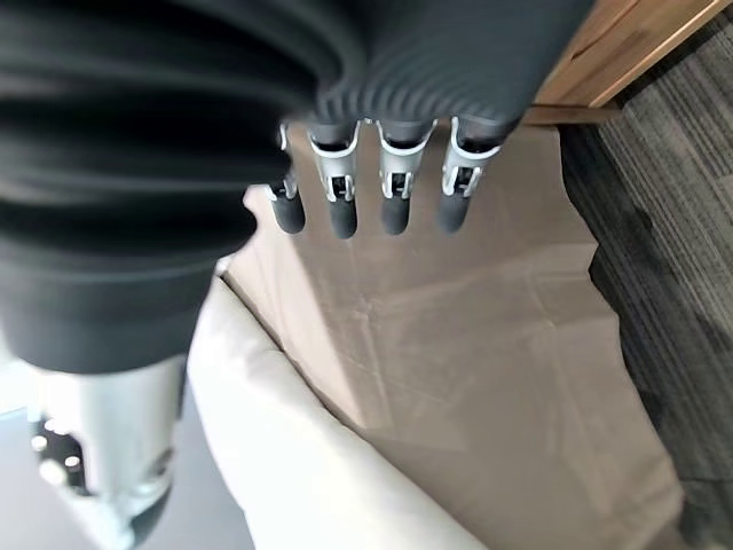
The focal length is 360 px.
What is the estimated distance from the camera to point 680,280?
56.3cm

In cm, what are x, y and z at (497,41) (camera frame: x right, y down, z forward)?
(2.8, -4.7, 6.7)

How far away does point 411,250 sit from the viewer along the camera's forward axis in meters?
0.45

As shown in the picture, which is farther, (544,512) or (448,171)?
(544,512)

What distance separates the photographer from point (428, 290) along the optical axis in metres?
0.44

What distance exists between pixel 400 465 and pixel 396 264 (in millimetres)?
224

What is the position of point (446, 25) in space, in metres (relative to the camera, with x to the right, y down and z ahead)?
(0.017, -0.046, 0.062)

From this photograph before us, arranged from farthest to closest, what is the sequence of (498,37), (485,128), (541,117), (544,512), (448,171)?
1. (541,117)
2. (544,512)
3. (448,171)
4. (485,128)
5. (498,37)

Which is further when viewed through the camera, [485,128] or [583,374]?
[583,374]

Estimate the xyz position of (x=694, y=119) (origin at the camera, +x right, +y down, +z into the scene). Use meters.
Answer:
(0.490, -0.246, 0.502)

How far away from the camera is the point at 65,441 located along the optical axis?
0.07 m

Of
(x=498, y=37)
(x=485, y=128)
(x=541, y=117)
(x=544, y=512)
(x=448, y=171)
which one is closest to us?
(x=498, y=37)

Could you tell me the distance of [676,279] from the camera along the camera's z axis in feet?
1.86

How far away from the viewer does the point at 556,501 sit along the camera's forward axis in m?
0.42

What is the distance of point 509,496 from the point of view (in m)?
0.40

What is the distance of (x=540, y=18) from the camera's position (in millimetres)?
64

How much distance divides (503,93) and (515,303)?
43.9 cm

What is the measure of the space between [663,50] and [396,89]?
0.63 m

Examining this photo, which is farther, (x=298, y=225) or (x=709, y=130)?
(x=709, y=130)

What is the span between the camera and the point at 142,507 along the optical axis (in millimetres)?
99

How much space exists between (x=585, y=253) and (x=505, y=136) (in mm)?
508

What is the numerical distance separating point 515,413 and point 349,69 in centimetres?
45.6

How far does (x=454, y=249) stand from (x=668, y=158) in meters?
0.38
